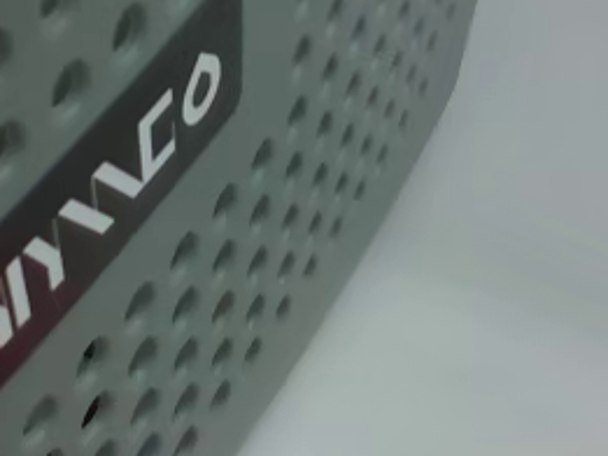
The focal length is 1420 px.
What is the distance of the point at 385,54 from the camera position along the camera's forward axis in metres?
0.228

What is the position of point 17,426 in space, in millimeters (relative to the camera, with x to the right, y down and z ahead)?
(-31, 22, 152)

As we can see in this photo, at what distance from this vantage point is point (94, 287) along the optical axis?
156mm

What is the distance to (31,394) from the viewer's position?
152 mm

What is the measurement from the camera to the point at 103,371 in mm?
167

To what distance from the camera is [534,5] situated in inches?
13.77

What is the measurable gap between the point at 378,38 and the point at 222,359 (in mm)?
56

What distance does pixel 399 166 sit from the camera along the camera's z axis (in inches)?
10.72

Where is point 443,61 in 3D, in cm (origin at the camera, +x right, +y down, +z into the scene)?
(2.6, -3.2, 27.8)

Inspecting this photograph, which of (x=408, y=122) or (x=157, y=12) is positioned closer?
(x=157, y=12)

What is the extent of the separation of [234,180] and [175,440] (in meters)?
0.041

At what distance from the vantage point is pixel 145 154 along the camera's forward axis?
0.154 m

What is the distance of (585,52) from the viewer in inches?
13.31

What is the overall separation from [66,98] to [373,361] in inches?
5.65

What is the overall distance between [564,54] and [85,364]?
199mm

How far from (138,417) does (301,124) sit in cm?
4.7

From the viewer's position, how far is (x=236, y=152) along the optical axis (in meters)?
0.179

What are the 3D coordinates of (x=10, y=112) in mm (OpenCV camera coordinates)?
(-26, -10, 127)

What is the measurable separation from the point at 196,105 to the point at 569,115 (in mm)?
175
